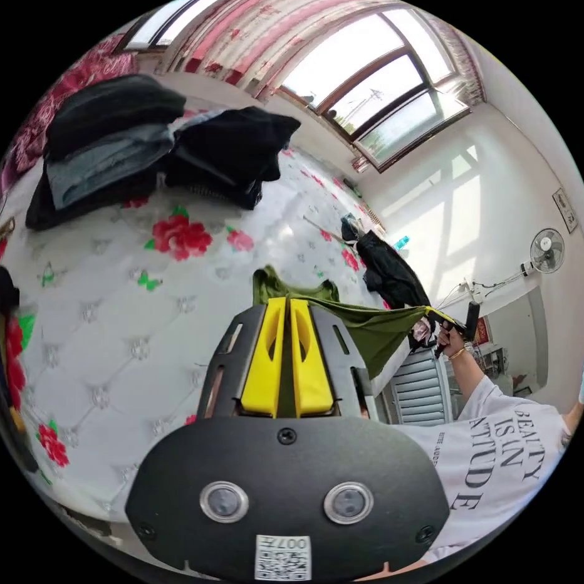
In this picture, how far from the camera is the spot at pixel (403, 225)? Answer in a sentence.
Judging by eye, the spot at pixel (403, 225) is 1736 millimeters from the camera.
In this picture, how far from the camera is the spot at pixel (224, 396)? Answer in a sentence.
Judging by eye, the spot at pixel (224, 396) is 60 millimeters from the camera.
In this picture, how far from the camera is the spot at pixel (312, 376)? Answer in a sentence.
Judging by eye, the spot at pixel (312, 376) is 70 millimeters from the camera.
